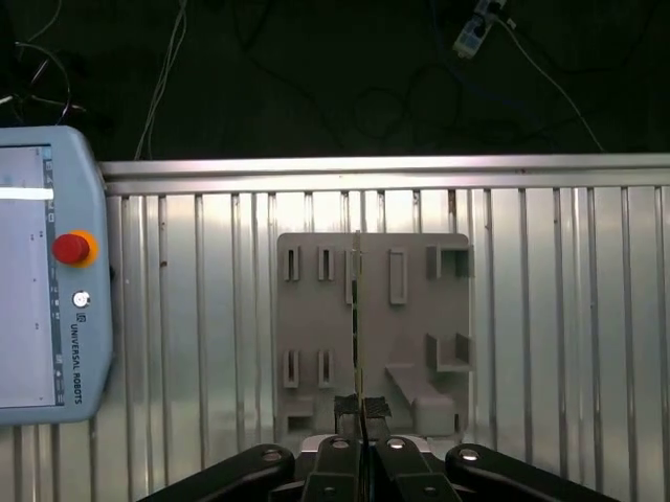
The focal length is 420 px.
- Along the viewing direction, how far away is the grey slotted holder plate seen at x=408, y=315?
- about 448 mm
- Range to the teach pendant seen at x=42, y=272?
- about 406 mm
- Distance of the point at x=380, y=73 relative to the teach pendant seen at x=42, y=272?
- about 1157 mm
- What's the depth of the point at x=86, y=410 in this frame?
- about 406 mm
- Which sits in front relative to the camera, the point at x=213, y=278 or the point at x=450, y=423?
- the point at x=450, y=423
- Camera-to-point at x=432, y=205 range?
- about 459 mm
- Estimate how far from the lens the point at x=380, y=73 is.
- about 1300 mm
